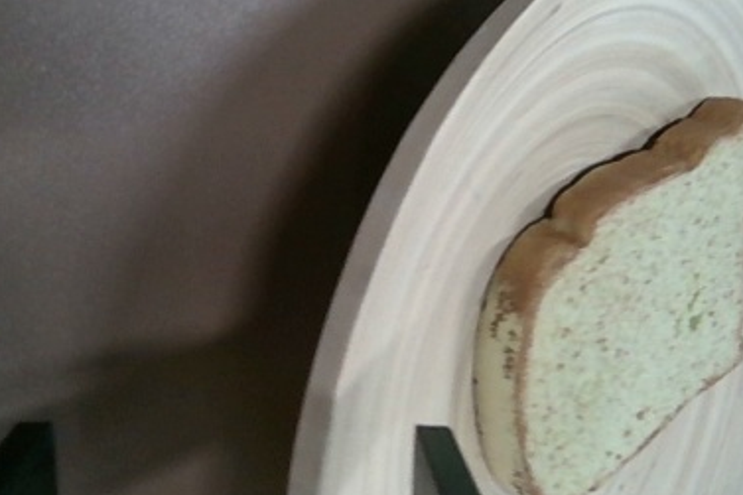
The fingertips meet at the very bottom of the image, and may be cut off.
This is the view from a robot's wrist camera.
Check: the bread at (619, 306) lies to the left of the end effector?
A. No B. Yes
A
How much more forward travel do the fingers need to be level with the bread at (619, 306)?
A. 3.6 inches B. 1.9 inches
A
